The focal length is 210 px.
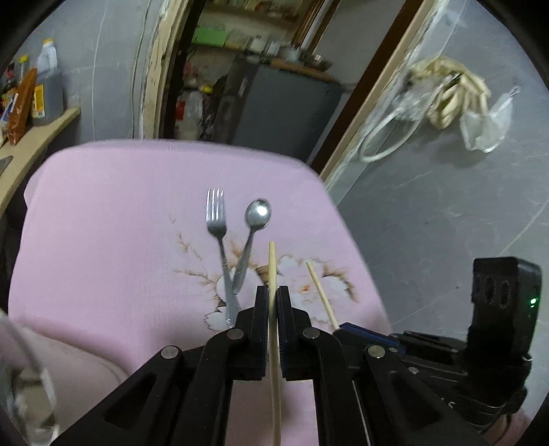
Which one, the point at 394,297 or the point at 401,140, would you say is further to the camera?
the point at 394,297

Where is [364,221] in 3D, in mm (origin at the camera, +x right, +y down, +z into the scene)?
(396, -75, 837)

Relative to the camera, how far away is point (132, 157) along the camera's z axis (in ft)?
0.800

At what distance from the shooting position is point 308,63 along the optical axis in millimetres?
819

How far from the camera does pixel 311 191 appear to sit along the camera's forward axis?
14.30 inches

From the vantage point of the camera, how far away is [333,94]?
2.879 ft

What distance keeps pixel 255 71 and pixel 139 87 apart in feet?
1.812

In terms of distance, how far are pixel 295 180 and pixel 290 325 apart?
31.3 centimetres

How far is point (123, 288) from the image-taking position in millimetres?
167

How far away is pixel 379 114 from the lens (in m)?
0.602

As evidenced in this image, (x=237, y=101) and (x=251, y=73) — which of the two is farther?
(x=237, y=101)

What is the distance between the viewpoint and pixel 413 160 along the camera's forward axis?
590 millimetres

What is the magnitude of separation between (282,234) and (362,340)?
0.597ft

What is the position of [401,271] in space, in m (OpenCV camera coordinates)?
(0.479, 0.118, 0.662)

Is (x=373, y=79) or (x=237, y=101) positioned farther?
(x=237, y=101)

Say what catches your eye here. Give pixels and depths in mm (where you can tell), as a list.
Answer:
- metal spoon (256,223): 278 mm
- metal fork (217,237): 248 mm
- clear glass (27,388)
- pink flowered cloth (113,220): 199 mm
- wooden shelf (38,137)
- wooden chopstick (273,261): 144 mm

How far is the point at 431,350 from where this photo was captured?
12.1 cm

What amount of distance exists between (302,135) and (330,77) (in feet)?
1.307
